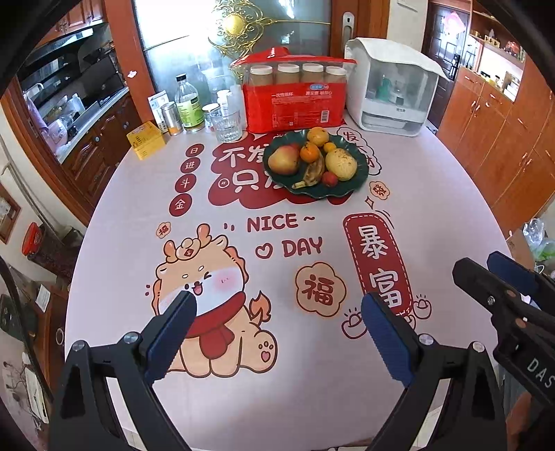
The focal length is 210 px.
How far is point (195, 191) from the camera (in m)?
0.45
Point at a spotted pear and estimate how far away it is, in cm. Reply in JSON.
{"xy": [342, 164], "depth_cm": 39.5}
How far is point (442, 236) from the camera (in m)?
0.36
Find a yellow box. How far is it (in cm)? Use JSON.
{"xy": [146, 139], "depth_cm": 52.1}
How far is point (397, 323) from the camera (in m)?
0.08
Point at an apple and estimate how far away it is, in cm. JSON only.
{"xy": [283, 160], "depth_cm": 40.0}
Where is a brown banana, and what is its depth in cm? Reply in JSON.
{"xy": [313, 172], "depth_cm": 40.9}
